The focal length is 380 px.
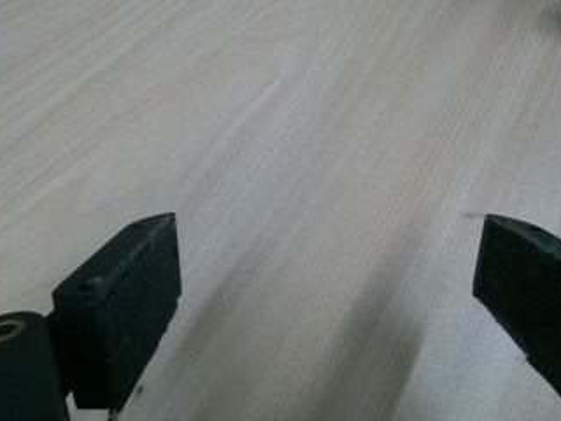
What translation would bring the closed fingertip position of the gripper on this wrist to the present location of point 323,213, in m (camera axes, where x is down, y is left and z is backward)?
(-0.007, -0.001, -0.021)

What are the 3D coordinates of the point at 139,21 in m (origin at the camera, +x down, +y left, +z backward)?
(-0.085, 0.064, -0.174)

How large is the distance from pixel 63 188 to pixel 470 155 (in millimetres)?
152

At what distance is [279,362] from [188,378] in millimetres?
26

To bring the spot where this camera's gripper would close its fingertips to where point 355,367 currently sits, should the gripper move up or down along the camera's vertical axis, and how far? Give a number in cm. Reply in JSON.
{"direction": "down", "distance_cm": 3.9}

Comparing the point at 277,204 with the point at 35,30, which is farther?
the point at 35,30

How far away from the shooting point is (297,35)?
0.571 ft

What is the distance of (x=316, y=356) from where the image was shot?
112 millimetres

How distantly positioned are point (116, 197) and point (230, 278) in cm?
5.0

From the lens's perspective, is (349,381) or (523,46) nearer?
(349,381)

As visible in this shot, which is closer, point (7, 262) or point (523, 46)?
point (7, 262)

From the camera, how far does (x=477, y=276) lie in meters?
0.09

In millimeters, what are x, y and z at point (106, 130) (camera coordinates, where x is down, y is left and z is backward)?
(-30, 66, -146)

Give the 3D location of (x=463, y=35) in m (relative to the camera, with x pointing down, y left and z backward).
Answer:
(-0.084, -0.089, -0.180)

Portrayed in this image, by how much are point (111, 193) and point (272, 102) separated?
0.07 meters

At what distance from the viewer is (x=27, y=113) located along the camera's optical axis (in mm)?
148

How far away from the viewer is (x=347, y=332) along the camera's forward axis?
116mm

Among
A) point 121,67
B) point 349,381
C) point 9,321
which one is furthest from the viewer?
point 121,67

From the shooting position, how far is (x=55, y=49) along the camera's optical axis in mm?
164

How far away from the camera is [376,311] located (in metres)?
0.12

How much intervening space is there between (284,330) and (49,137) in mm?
111

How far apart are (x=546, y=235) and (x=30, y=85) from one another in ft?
0.60

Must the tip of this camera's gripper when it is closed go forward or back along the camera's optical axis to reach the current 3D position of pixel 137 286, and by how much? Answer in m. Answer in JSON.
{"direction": "back", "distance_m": 0.037}

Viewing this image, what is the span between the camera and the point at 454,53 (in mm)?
173

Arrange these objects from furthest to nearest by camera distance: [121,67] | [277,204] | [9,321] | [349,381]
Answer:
[121,67]
[277,204]
[349,381]
[9,321]

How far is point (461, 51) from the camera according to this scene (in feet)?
0.57

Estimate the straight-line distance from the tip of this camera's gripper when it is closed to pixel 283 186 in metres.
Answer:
0.03
